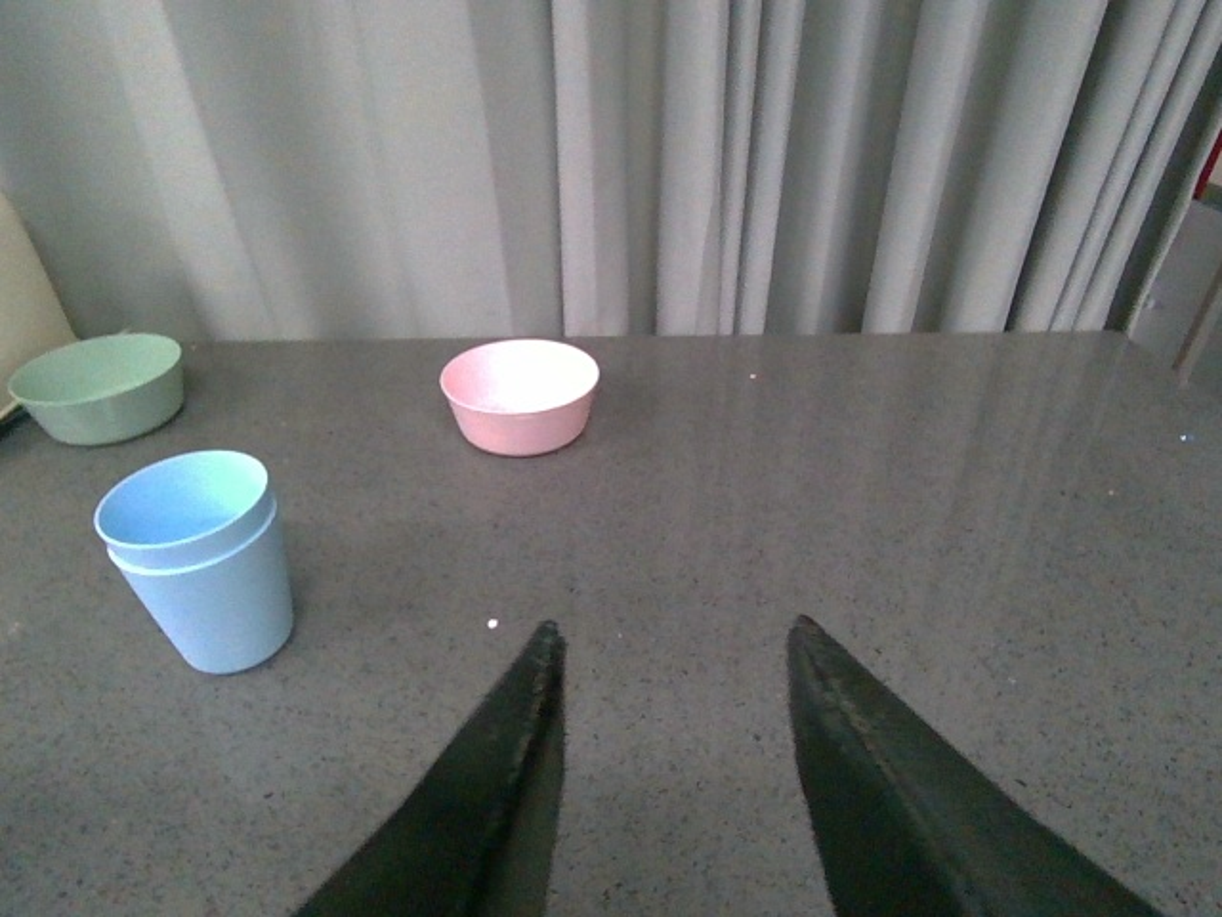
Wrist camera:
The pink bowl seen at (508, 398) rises 43 mm from the work surface.
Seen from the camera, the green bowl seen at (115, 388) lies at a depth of 638 mm.
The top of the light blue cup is 92 mm above the work surface.
